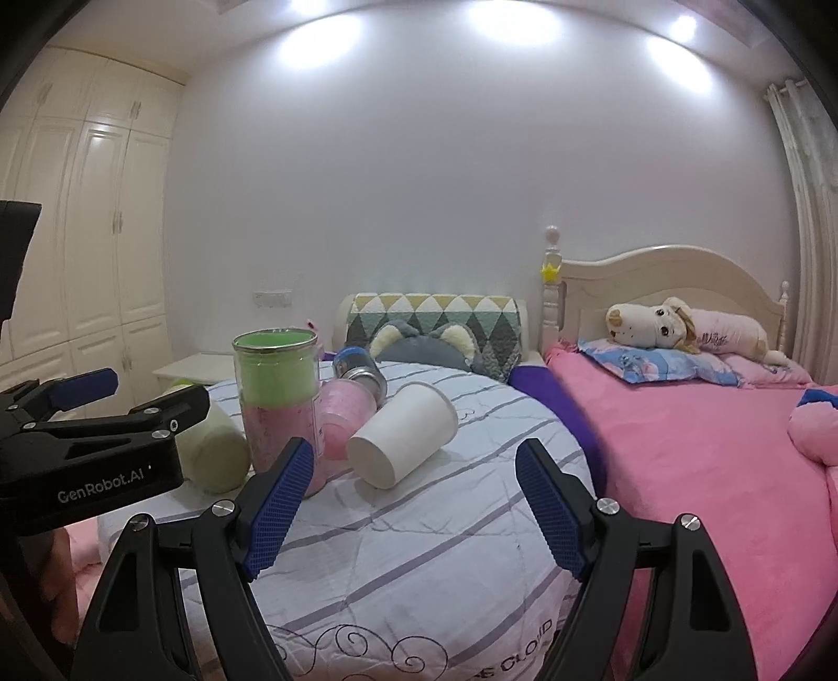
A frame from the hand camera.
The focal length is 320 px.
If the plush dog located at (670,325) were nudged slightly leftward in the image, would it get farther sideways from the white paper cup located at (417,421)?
no
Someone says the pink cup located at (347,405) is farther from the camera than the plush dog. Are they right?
no
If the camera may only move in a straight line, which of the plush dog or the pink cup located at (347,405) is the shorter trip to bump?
the pink cup
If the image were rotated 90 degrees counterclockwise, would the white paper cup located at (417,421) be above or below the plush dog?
below
